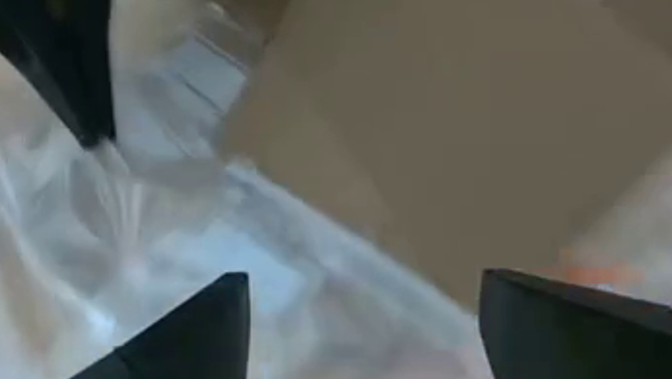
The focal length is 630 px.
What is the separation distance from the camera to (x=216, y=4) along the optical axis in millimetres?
330

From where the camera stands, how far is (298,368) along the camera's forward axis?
0.23 meters

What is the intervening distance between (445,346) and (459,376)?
0.038 feet

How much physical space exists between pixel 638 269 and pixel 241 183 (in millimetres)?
166

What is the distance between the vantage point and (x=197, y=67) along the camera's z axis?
1.009 feet

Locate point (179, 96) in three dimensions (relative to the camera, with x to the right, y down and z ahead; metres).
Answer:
(-0.076, -0.045, 0.298)

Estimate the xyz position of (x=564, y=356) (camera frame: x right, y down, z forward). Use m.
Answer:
(0.029, 0.021, 0.081)

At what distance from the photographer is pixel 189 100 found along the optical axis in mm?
297

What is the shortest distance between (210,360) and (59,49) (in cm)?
19.1

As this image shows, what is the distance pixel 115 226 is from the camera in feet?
0.86

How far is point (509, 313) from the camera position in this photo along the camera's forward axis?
0.318 feet

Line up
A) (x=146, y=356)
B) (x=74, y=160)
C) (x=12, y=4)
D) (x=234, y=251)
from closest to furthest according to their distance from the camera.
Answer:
1. (x=146, y=356)
2. (x=12, y=4)
3. (x=234, y=251)
4. (x=74, y=160)

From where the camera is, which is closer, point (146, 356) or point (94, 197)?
point (146, 356)

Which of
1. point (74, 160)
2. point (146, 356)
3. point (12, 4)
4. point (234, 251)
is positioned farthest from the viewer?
point (74, 160)

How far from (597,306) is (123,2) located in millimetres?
311

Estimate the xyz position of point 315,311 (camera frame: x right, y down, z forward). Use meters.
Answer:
(-0.008, 0.047, 0.244)

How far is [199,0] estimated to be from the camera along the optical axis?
33.1 cm

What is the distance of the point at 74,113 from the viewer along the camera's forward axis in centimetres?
23.5

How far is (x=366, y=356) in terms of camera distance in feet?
0.77

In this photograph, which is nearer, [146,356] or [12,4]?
[146,356]

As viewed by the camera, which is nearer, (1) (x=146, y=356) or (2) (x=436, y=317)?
(1) (x=146, y=356)

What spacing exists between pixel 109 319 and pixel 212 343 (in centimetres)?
18.2

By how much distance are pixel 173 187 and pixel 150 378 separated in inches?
8.43
